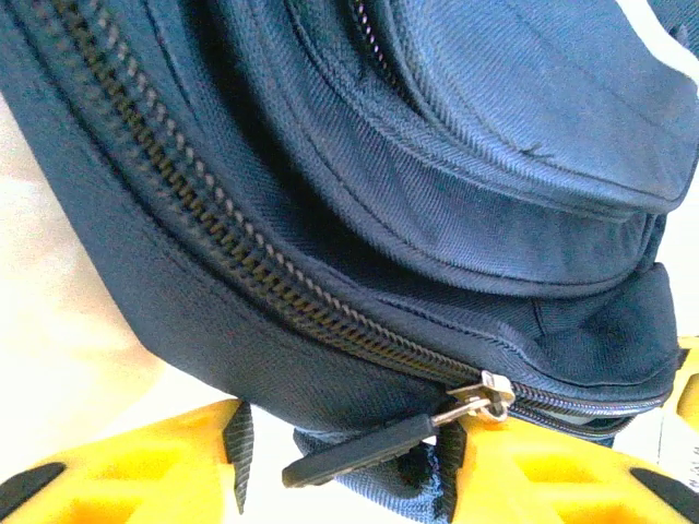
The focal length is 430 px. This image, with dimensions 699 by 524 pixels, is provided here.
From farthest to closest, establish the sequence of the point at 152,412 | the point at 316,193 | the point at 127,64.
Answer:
the point at 152,412 → the point at 316,193 → the point at 127,64

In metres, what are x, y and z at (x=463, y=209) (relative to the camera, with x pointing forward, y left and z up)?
(0.103, -0.029, 0.014)

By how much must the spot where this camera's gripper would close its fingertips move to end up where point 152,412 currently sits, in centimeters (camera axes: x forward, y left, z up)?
(0.6, 4.5, 0.0)

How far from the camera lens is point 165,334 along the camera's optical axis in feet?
0.254

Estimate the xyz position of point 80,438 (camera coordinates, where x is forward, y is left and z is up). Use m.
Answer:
(0.090, 0.055, -0.037)

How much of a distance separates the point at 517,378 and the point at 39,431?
9.8cm

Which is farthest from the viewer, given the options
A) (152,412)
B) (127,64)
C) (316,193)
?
(152,412)

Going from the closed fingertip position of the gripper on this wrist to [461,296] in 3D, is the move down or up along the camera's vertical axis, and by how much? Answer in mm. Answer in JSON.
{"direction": "up", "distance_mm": 27}

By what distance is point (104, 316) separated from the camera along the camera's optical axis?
8.9 centimetres

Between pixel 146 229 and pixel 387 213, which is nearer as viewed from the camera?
pixel 146 229

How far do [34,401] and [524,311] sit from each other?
0.120 m

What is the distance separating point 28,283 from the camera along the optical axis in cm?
7.9

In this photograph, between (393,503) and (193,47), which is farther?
(393,503)

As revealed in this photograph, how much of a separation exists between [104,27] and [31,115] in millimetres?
18

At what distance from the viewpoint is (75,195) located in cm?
6.4

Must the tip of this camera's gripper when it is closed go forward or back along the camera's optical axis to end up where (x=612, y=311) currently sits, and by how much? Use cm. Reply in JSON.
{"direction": "forward", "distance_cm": 6.0}

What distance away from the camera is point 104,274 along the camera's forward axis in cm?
7.4

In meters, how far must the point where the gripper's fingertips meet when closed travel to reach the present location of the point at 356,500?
0.080

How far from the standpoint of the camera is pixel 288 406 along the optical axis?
0.082 m

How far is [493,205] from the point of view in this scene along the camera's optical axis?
0.112m

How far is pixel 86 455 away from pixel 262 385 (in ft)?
0.096

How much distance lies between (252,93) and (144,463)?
6.3cm

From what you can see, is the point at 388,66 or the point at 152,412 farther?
the point at 152,412

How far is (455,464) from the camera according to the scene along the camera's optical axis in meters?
0.079

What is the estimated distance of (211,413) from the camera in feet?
0.269

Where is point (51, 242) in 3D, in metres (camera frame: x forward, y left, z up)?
(0.081, 0.055, 0.004)

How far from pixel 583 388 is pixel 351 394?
0.221 feet
